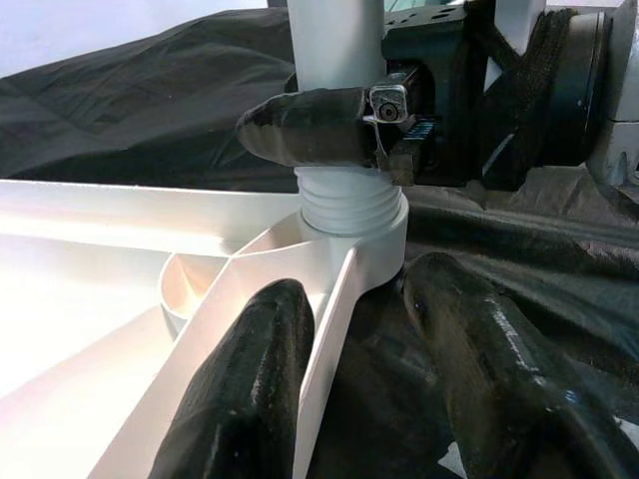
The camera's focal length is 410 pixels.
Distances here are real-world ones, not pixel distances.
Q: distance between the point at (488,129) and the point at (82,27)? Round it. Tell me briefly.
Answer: ~58 centimetres
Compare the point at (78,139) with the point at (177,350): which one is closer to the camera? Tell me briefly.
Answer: Going with the point at (177,350).
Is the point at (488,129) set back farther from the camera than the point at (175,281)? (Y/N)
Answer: N
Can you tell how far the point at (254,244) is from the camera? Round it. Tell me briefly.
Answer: Its depth is about 18 centimetres.
